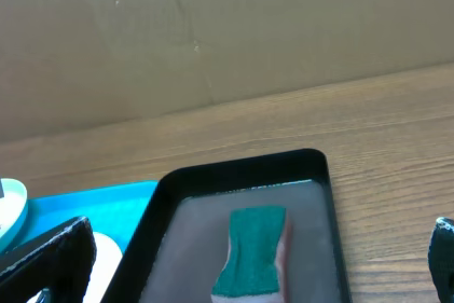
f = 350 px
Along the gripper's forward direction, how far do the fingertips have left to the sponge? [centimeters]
Approx. 10.7 centimeters
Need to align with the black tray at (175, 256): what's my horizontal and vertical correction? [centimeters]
8.3 centimeters left, then 20.0 centimeters down
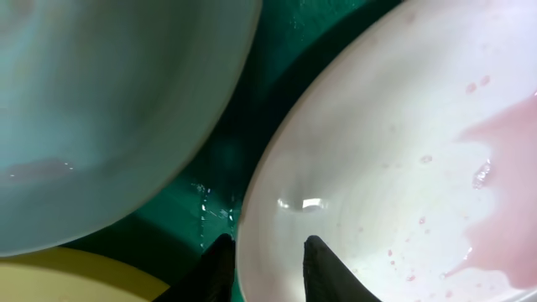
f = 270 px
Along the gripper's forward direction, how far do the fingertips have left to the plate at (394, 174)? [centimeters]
Approx. 2.2 centimeters
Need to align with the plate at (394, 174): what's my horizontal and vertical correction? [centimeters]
5.0 centimeters right, then 1.7 centimeters up
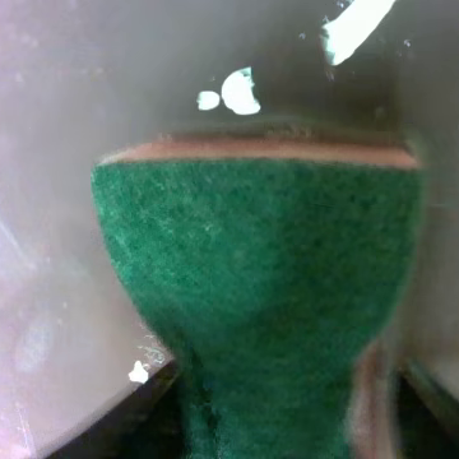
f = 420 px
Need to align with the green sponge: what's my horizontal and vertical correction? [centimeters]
0.5 centimeters left, then 4.1 centimeters up
